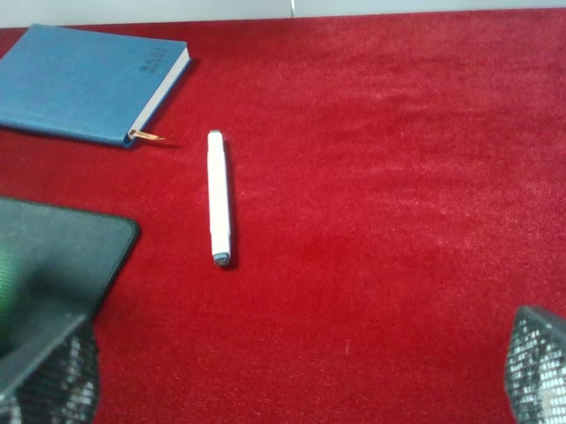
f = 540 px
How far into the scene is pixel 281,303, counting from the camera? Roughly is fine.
Approx. 0.41 m
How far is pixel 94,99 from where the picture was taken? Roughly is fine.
Approx. 0.56 m
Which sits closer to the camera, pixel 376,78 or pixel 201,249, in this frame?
Pixel 201,249
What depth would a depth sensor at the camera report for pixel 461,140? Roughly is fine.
Approx. 0.51 m
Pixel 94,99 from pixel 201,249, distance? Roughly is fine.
Approx. 0.23 m
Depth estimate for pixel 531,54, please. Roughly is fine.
Approx. 0.58 m
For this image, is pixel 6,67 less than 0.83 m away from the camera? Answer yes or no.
Yes
